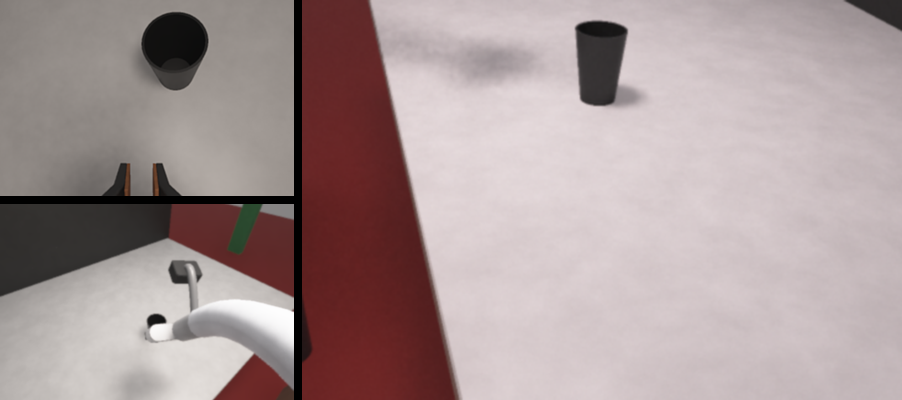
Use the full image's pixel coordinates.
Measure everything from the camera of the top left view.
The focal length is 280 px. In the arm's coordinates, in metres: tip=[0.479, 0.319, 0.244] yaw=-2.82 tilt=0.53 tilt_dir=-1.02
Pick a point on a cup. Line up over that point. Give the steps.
Cup: pixel (174, 48)
Going straight down, the gripper lands at: (161, 174)
Gap right in the image: about 0.024 m
Gap up in the image: about 0.163 m
Image right, in the arm's axes = (cos(yaw), sin(yaw)) = (cos(-2.82), sin(-2.82)) = (-0.949, -0.316)
Image up, in the arm's axes = (-sin(yaw), cos(yaw)) = (0.316, -0.949)
Move = gap right * image right + gap up * image up = 0.024 * (-0.949, -0.316) + 0.163 * (0.316, -0.949) = (0.029, -0.162) m
Target = tip + move = (0.479, 0.319) + (0.029, -0.162) = (0.508, 0.157) m
Length of the move = sqrt(0.029^2 + (-0.162)^2) = 0.165 m
Lined up to begin with (within 0.02 m)? 0.165 >= 0.02, so no
